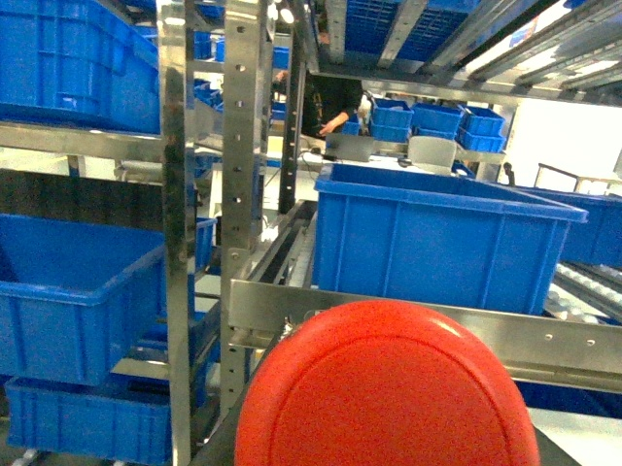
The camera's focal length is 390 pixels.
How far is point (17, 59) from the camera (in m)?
0.53
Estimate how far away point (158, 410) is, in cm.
89.0
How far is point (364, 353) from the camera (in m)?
0.07
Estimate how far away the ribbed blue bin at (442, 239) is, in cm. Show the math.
Real span ≈ 32.5 cm
Endpoints: (317, 225), (559, 253)
Span in the image = √((559 - 317)² + (253 - 225)²) = 244 px
Distance from the camera = focal length · real span / span in the image = 390 · 32.5 / 244 = 51.9 cm
